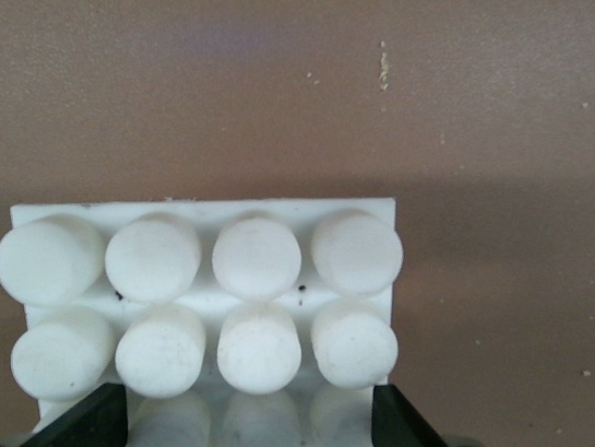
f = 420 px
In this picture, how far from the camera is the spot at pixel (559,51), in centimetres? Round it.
roughly 15 cm
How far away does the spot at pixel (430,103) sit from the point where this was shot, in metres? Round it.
roughly 0.15 m
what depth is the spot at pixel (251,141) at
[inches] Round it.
roughly 6 in
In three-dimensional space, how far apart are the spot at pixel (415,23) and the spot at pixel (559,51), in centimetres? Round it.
roughly 5 cm
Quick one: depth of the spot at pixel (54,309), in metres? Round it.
roughly 0.14 m
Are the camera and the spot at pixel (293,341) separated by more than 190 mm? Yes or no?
no
